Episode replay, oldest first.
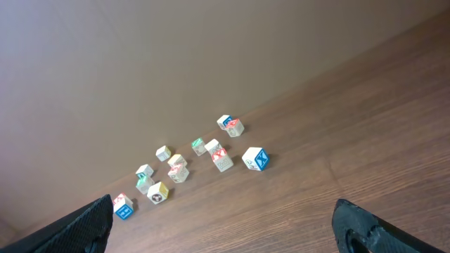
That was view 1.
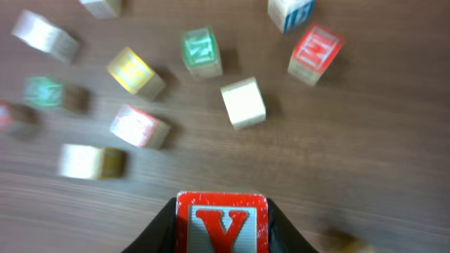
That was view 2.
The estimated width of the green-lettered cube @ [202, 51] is thirty-five millimetres.
